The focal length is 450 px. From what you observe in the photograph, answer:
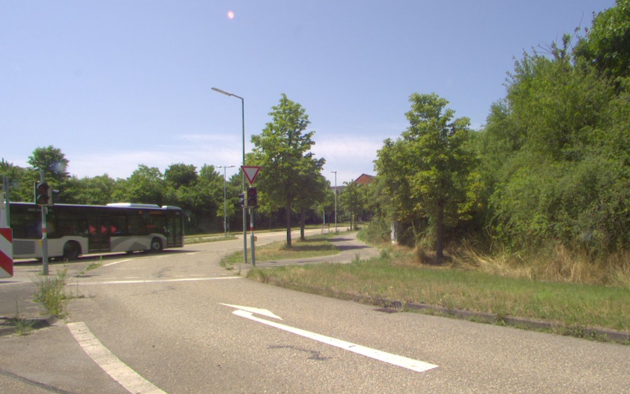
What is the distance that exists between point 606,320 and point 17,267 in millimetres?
9127

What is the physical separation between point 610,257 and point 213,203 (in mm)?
67901

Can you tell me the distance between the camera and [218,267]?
62.2 feet

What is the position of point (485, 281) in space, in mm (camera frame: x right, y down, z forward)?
(4445, 2121, 11445)

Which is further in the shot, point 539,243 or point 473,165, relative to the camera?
point 473,165

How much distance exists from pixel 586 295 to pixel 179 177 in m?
76.5

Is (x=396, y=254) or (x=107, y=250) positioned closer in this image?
(x=396, y=254)

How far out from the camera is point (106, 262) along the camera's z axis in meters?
22.4

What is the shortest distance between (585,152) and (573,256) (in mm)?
4095

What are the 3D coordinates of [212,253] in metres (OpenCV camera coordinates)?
(-6.43, 3.46, 28.70)

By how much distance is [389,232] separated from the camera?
28346 mm

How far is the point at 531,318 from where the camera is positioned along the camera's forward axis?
22.3 feet

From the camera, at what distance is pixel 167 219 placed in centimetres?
3177

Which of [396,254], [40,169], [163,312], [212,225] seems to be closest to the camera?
[163,312]

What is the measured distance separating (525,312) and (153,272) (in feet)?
44.7

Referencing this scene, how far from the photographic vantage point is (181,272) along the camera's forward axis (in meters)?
17.0

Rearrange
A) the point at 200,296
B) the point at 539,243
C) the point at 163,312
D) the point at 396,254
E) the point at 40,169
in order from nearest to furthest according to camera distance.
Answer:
the point at 163,312
the point at 200,296
the point at 539,243
the point at 396,254
the point at 40,169

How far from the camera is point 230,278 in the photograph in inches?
574

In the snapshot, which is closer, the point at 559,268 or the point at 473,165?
the point at 559,268

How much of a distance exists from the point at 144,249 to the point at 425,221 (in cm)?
1744

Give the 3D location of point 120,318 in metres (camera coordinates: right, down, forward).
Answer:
(-3.29, 1.98, 7.68)

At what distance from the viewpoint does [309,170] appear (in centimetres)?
2737

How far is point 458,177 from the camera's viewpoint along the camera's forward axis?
54.4 ft
